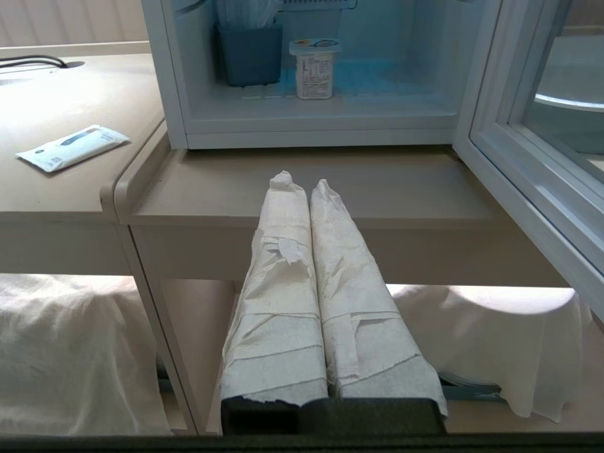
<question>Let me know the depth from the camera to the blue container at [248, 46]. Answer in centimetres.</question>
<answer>54.7 centimetres</answer>
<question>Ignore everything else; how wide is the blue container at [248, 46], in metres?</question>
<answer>0.081 metres</answer>
